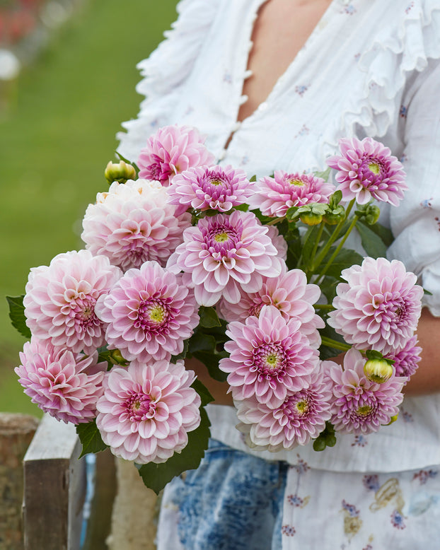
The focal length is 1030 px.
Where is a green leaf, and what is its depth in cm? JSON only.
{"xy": [178, 459], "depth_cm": 101.9}
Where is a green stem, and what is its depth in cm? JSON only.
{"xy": [337, 251], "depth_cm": 101.1}
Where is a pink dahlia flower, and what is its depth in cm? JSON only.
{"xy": [226, 256], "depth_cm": 91.6}
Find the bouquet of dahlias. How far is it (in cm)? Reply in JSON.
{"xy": [223, 307], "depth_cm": 96.0}
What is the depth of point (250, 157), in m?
1.21
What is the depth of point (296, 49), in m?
1.27
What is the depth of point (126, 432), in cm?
92.3
